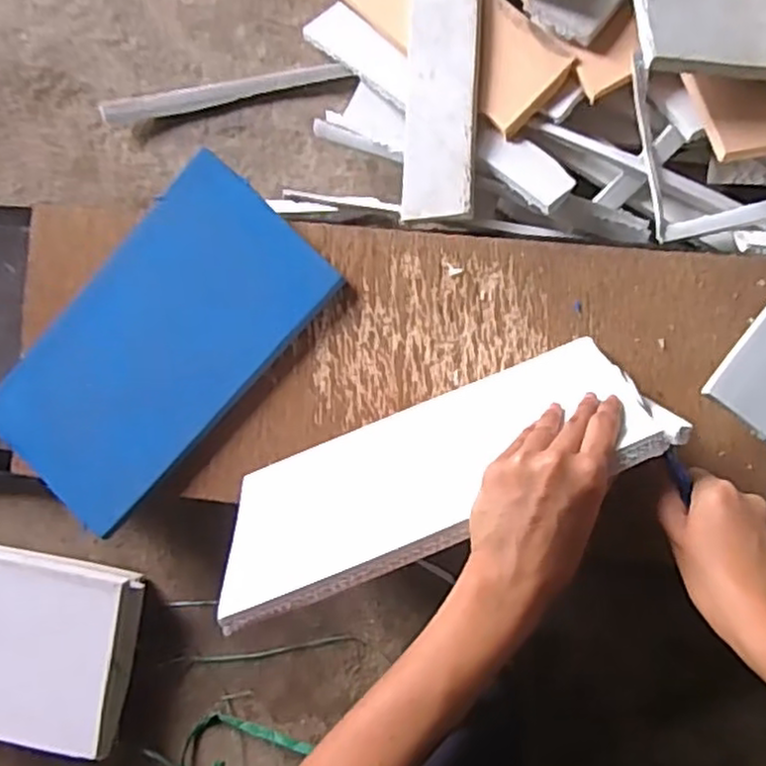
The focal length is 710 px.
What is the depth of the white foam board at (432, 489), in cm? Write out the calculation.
Opposite edges: (218, 613), (687, 420)
Actual span ~ 34.0 cm
Span in the image = sqrt((687 - 218)**2 + (613 - 420)**2) = 507 px
Depth = focal length * actual span / span in the image = 710 * 34.0 / 507 = 47.6 cm
